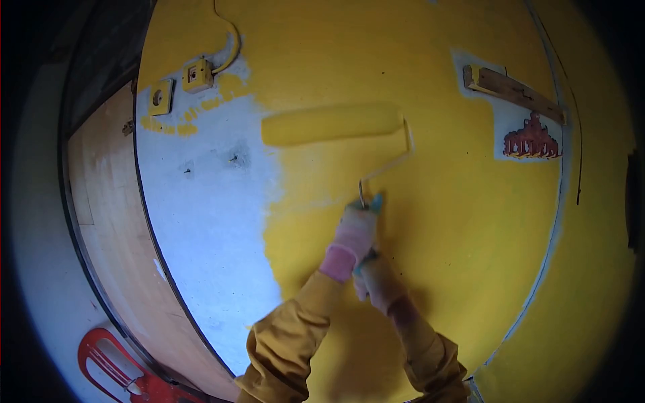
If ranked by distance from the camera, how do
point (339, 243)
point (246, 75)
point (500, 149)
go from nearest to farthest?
point (339, 243) < point (246, 75) < point (500, 149)

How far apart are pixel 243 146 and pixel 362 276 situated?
31.6 centimetres

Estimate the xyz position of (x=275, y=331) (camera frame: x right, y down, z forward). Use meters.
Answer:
(-0.068, 0.175, 0.232)

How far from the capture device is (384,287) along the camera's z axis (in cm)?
27.7

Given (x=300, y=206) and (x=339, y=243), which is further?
(x=300, y=206)

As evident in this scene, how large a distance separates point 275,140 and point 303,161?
0.245 feet

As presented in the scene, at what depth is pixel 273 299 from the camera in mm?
463

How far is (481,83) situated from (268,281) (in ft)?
2.182

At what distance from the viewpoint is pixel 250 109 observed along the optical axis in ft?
1.148

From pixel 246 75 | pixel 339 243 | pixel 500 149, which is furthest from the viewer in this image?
pixel 500 149

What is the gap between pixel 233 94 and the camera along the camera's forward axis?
333 millimetres

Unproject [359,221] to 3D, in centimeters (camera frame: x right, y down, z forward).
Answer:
(4.7, 2.8, 29.2)

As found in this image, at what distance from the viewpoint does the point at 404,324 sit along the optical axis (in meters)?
0.260

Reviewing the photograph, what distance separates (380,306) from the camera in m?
0.281

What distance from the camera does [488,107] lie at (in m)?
0.350

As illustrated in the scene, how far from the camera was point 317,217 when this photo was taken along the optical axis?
413 millimetres

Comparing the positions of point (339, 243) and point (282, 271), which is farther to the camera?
point (282, 271)

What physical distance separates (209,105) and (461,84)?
54.2cm

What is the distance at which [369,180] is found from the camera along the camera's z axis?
15.59 inches

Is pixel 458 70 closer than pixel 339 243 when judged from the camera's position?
No

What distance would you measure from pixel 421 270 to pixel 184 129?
2.086ft

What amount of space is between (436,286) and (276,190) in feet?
1.524

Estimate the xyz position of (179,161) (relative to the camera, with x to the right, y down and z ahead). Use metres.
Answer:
(-0.320, -0.088, 0.362)
